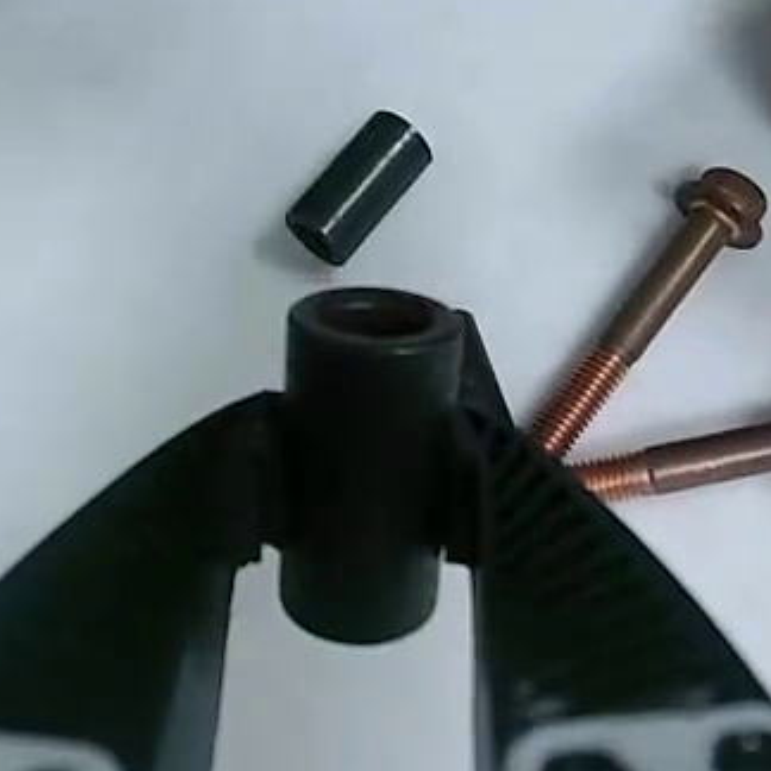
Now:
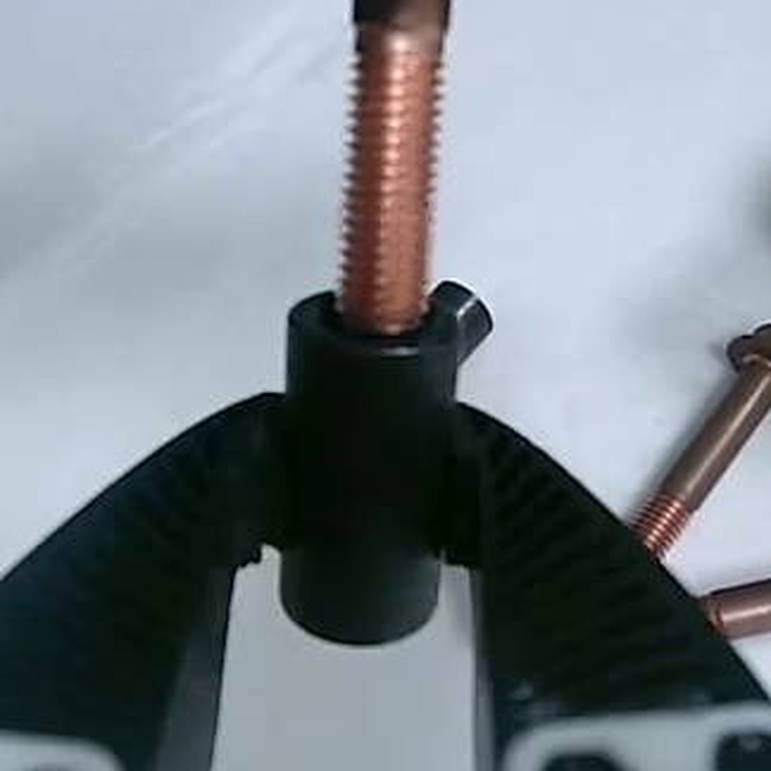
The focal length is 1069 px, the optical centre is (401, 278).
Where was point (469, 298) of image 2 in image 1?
[407, 131]
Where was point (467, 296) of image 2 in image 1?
[404, 128]
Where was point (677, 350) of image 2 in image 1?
[622, 185]
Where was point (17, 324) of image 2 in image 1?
out of view
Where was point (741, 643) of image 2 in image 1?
[671, 496]
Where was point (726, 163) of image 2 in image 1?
out of view
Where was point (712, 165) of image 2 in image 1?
out of view
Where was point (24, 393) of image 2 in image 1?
out of view
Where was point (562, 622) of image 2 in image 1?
on the gripper
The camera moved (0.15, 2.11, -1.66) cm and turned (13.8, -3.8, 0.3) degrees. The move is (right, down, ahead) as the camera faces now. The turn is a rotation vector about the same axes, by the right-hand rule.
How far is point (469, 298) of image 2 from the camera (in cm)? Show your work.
Same point in image 1: (407, 131)
Lens distortion: small
With the camera's turn undone = (407, 131) rotated by (-13.8, 3.8, -0.3) degrees = (478, 390)
Parallax in y = 390 - 298 = 92 px
Pixels from centre = 390 - 278 = 112 px
Depth = (focal length · move down - pixels from centre · move ahead) / parallax = (1069 · 2.11 - 112 · (-1.66)) / 92 = (2255.59 - (-185.92)) / 92 = 2441.51 / 92 = 26.5 cm
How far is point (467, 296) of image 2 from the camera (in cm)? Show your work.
Same point in image 1: (404, 128)
Lens distortion: small
With the camera's turn undone = (404, 128) rotated by (-13.8, 3.8, -0.3) degrees = (475, 387)
Parallax in y = 387 - 296 = 91 px
Pixels from centre = 387 - 278 = 109 px
Depth = (focal length · move down - pixels from centre · move ahead) / parallax = (1069 · 2.11 - 109 · (-1.66)) / 91 = (2255.59 - (-180.94)) / 91 = 2436.53 / 91 = 26.8 cm
